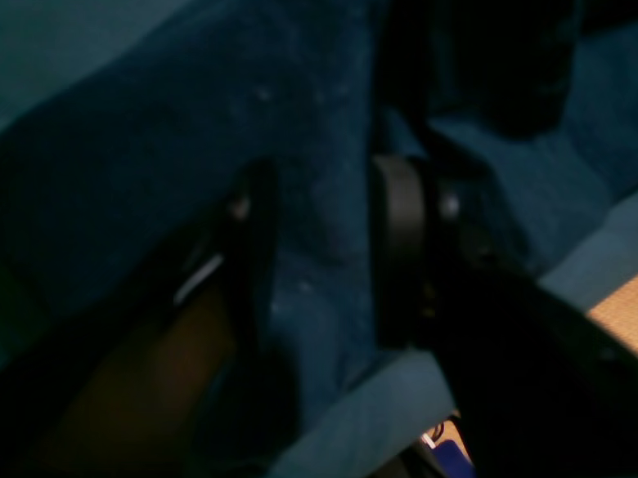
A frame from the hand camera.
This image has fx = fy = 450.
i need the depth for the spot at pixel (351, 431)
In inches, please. roughly 6.9 in
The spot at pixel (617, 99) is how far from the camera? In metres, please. roughly 0.170 m
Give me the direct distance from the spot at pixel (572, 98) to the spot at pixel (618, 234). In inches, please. roughly 2.4 in
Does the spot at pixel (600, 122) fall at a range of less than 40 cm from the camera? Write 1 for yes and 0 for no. 1
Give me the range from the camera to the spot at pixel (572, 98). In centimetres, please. roughly 16.9 cm
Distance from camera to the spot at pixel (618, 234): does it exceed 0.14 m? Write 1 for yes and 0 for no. 1
